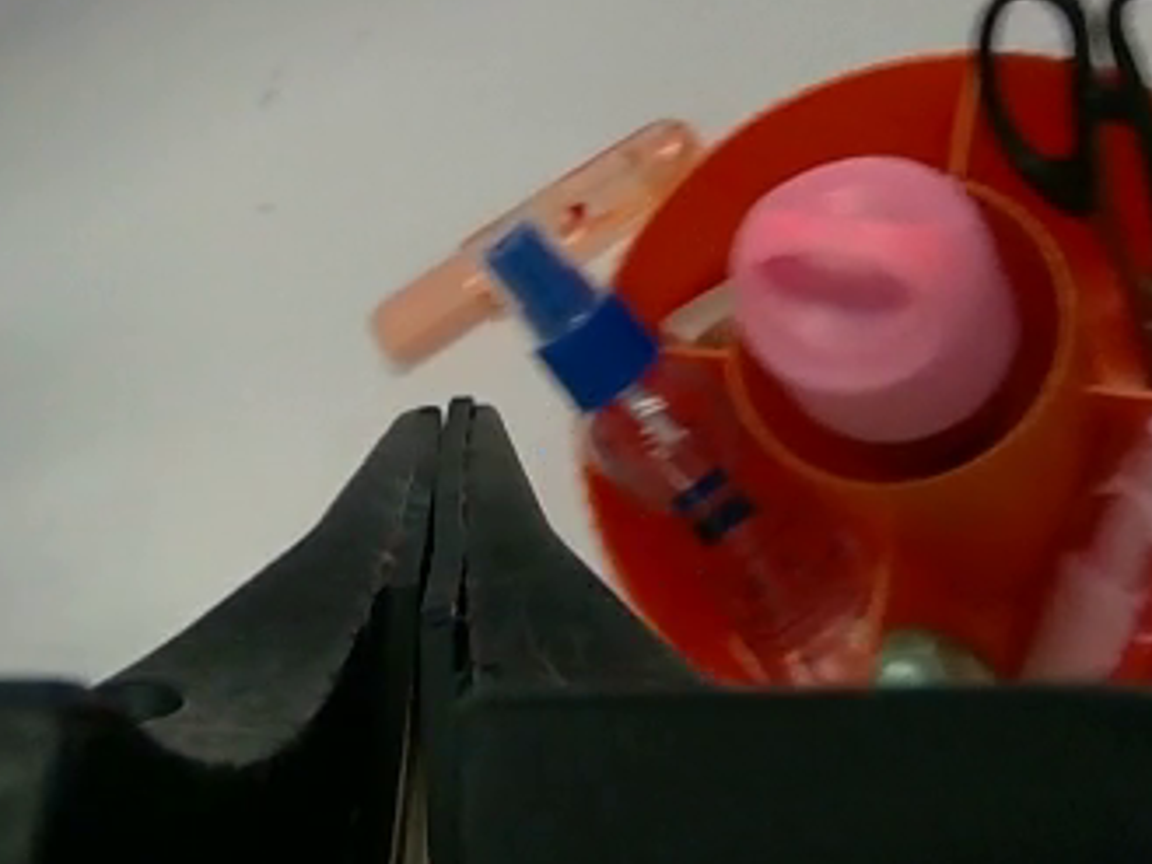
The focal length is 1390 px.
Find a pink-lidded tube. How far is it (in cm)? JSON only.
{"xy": [618, 183], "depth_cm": 42.8}
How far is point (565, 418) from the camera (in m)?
0.415
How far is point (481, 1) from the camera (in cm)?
50.8
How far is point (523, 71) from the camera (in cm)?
48.4
